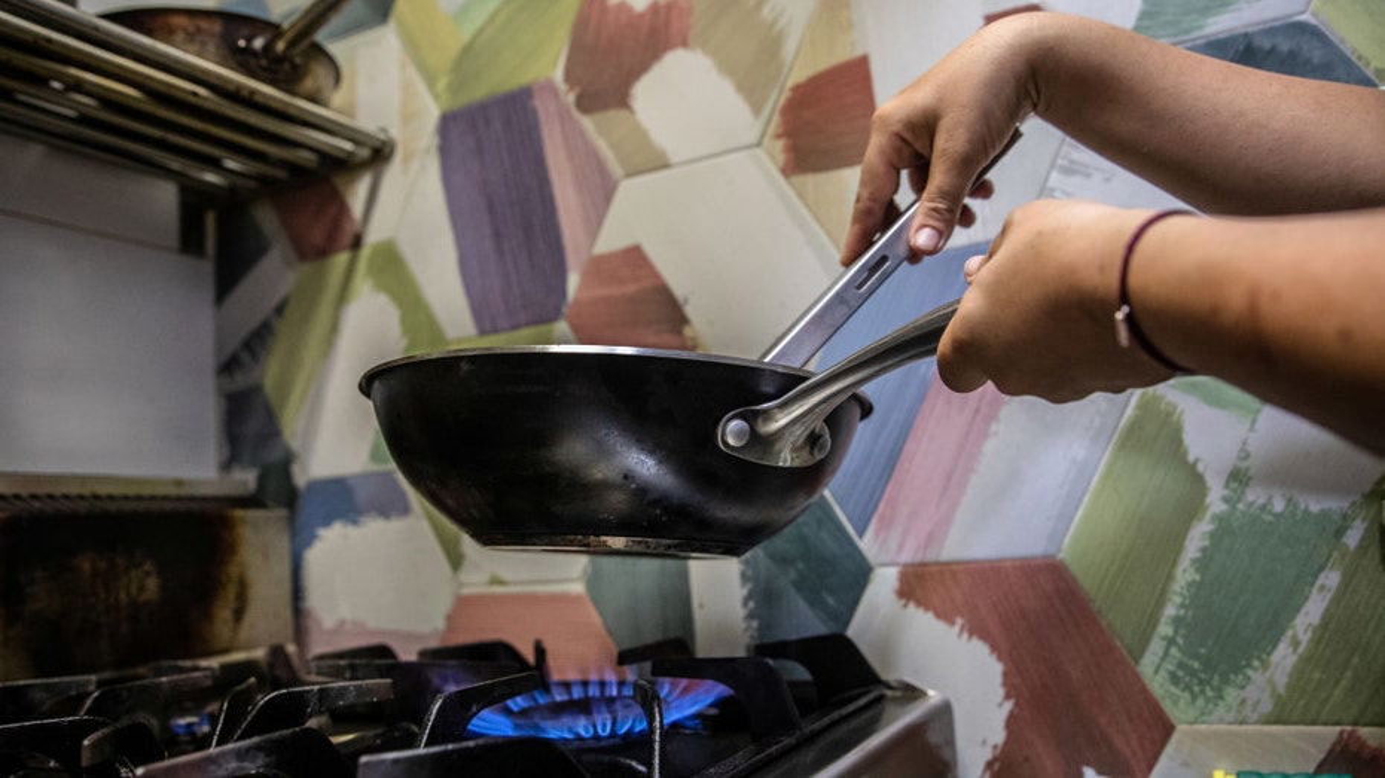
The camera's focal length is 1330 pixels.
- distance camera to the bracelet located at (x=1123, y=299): 23 inches
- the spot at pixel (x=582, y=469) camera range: 30 inches
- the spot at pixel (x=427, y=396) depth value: 30 inches
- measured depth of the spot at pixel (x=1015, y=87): 32 inches
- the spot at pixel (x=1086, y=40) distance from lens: 32 inches
